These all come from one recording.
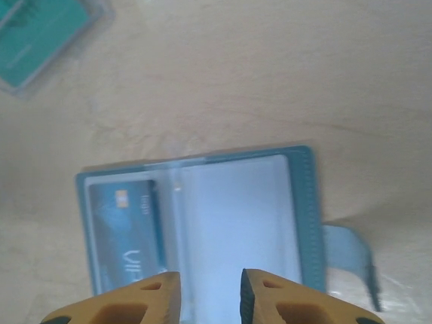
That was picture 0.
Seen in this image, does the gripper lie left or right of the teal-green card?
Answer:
Right
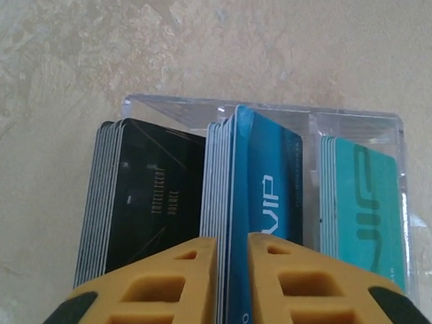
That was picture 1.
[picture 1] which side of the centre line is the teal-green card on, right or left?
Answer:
Right
